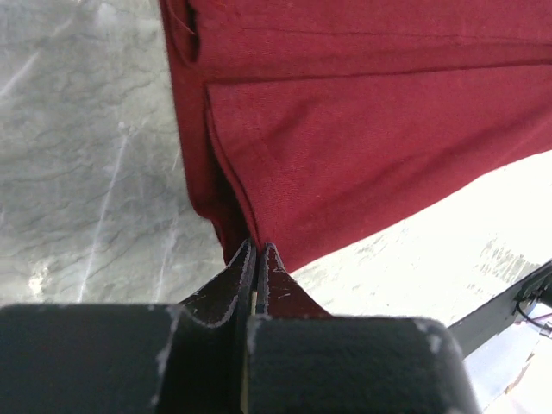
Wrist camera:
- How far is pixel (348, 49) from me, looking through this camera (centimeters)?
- Approximately 18.3cm.
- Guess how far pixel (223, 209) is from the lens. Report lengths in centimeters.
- Approximately 17.9cm.
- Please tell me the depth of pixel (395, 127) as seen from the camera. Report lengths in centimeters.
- Approximately 22.2cm.
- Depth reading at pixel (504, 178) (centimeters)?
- Approximately 37.0cm.
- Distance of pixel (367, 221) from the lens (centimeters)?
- Approximately 24.4cm.
